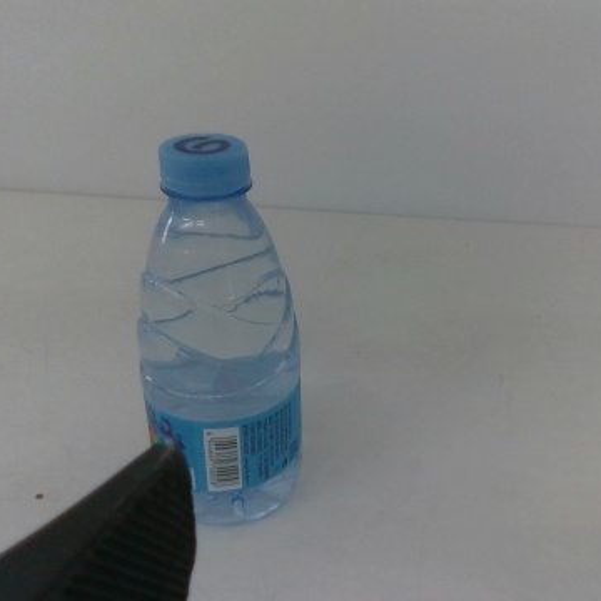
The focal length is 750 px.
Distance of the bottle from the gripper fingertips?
Approx. 18.5 cm.
